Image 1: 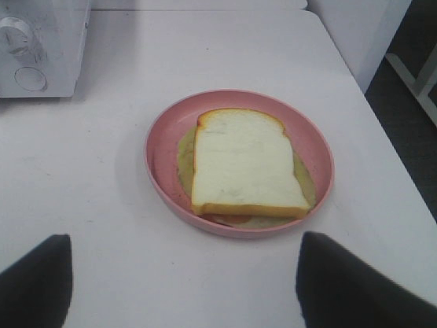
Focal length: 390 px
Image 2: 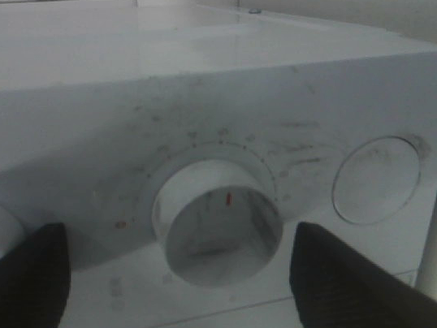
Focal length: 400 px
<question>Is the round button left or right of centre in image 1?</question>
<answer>Left.</answer>
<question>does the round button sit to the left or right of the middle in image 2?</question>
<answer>Right.</answer>
